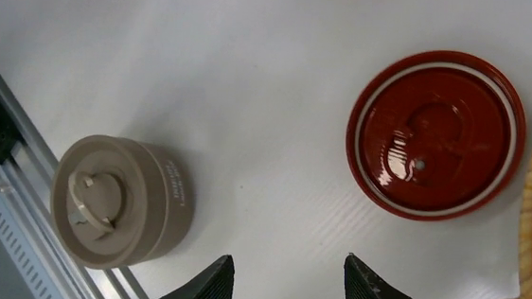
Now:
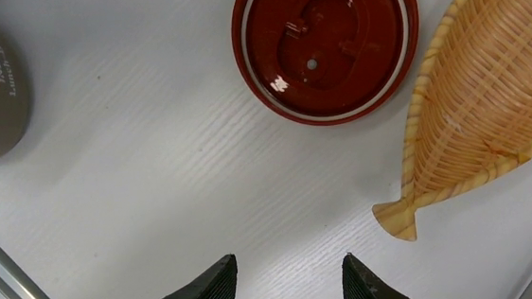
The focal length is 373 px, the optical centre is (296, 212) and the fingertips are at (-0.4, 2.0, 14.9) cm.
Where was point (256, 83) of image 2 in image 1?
[369, 184]
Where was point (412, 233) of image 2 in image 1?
out of view
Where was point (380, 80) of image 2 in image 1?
[488, 176]
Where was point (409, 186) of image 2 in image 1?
[528, 283]
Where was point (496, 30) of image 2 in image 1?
out of view
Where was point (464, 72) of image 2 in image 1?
out of view
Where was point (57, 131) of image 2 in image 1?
[209, 230]
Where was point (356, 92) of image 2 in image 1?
[465, 187]
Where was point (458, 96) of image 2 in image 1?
out of view
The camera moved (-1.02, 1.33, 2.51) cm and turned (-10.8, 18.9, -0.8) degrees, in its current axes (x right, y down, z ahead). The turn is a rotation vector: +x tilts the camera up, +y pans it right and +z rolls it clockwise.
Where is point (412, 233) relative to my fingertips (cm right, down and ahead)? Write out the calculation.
Match in image 1: out of view, so can't triangulate
Depth ≈ 21.5 cm
Right of the camera = (x - centre x) × depth / focal length = (412 - 296) × 21.5 / 373 = 6.7 cm
Down from the camera = (y - centre y) × depth / focal length = (233 - 212) × 21.5 / 373 = 1.2 cm
Offset = (right, down, depth) - fingertips = (6.7, 1.2, 21.5) - (-0.4, 2.0, 14.9) = (7.1, -0.8, 6.6) cm
If I closed now, would that point be between the fingertips? no
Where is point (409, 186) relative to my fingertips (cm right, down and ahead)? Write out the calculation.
Match in image 1: (528, 283)
Lens distortion: small, but there's too little parallax to triangulate reliably
Depth ≈ 21.6 cm
Right of the camera = (x - centre x) × depth / focal length = (409 - 296) × 21.6 / 373 = 6.5 cm
Down from the camera = (y - centre y) × depth / focal length = (186 - 212) × 21.6 / 373 = -1.5 cm
Offset = (right, down, depth) - fingertips = (6.5, -1.5, 21.6) - (-0.4, 2.0, 14.9) = (6.9, -3.5, 6.7) cm
If I closed now, would that point be between the fingertips? no
